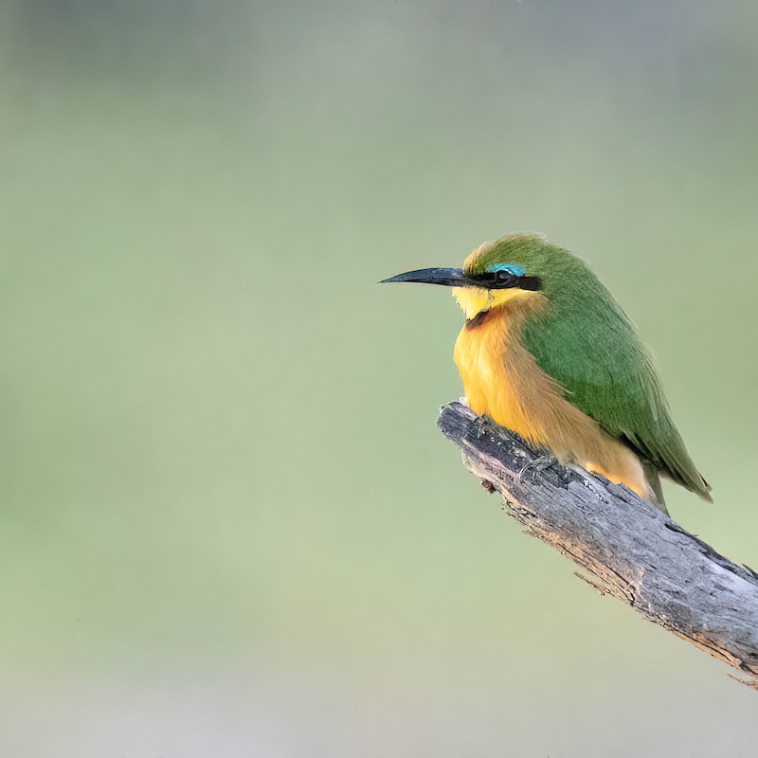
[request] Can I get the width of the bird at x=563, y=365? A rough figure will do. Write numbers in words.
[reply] five centimetres
